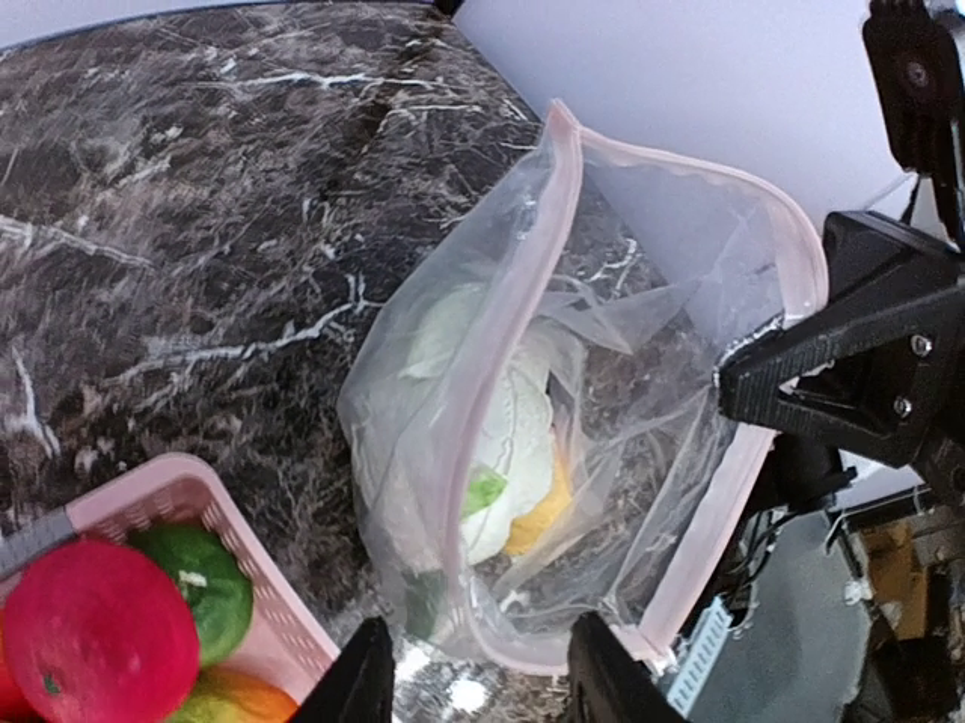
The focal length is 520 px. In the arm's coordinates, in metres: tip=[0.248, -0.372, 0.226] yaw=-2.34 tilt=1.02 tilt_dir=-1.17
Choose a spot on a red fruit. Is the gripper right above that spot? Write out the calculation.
Red fruit: at (101, 646)
Spot straight below the gripper: (311, 620)
Error right in the picture ~ -0.082 m
Error up in the picture ~ -0.019 m
Picture right, in the arm's axes = (cos(yaw), sin(yaw)) = (cos(-2.34), sin(-2.34)) = (-0.696, -0.718)
Picture up, in the arm's axes = (-sin(yaw), cos(yaw)) = (0.718, -0.696)
Move = error right * picture right + error up * picture up = -0.082 * (-0.696, -0.718) + (-0.019) * (0.718, -0.696) = (0.043, 0.072) m
Goal = tip + move = (0.248, -0.372) + (0.043, 0.072) = (0.291, -0.300) m
Distance to move = sqrt(0.043**2 + 0.072**2) = 0.084 m
Lined up (within 0.02 m)? 0.084 >= 0.02, so no
